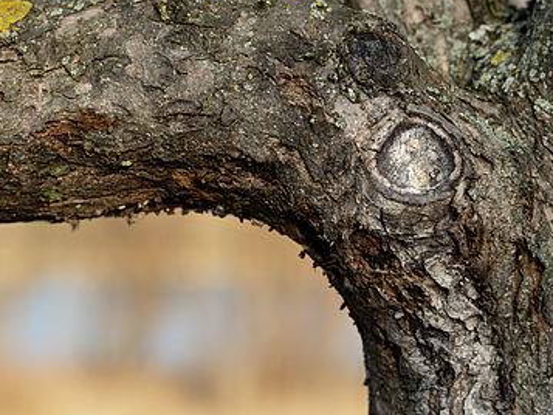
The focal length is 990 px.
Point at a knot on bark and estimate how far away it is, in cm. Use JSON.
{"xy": [414, 160], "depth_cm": 44.3}
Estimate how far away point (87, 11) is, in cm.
45.2
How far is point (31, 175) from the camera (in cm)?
43.8
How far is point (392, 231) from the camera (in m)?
0.440
